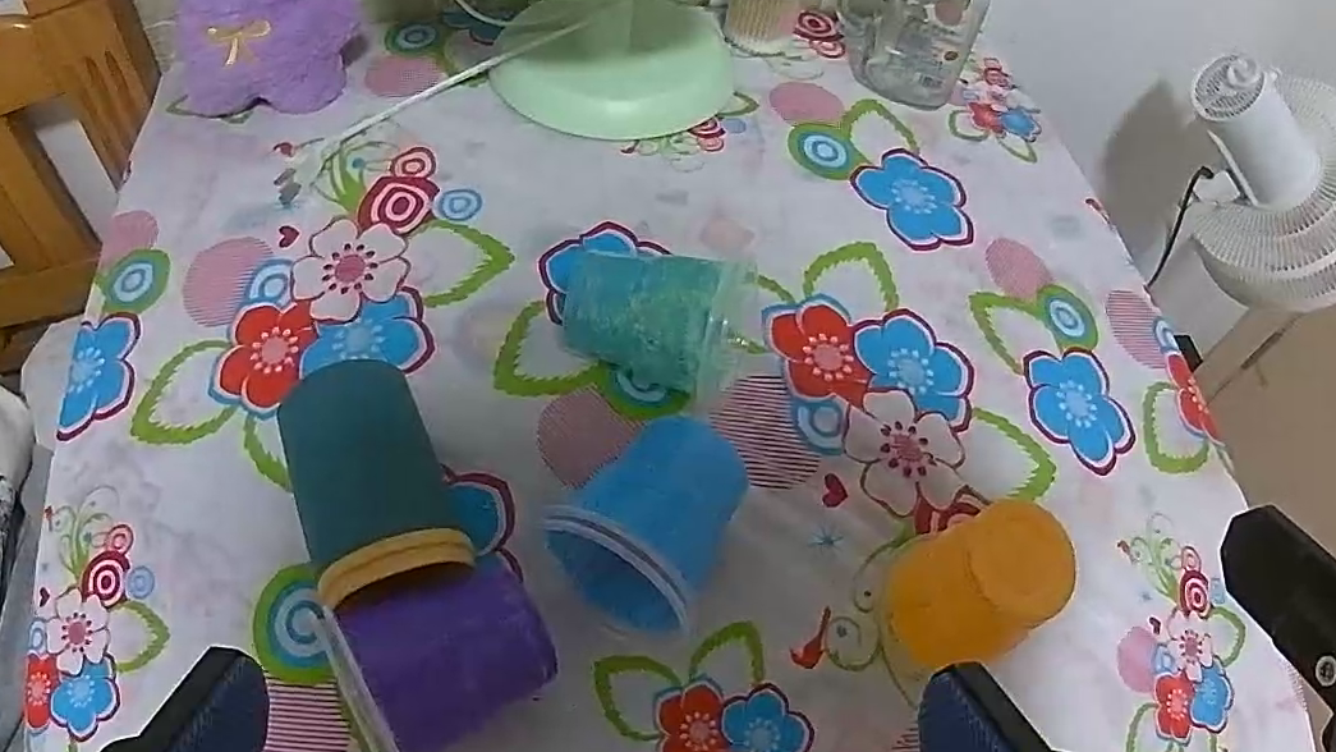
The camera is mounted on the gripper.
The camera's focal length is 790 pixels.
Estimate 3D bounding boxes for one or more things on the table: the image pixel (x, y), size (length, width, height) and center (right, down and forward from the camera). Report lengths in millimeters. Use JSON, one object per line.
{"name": "orange cup", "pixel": [973, 590], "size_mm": [59, 54, 81], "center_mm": [134, 95, 317]}
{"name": "blue plastic cup", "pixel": [642, 536], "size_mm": [76, 67, 74], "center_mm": [-4, 58, 324]}
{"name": "teal glitter cup", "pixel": [673, 322], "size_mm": [85, 68, 73], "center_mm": [-6, -26, 378]}

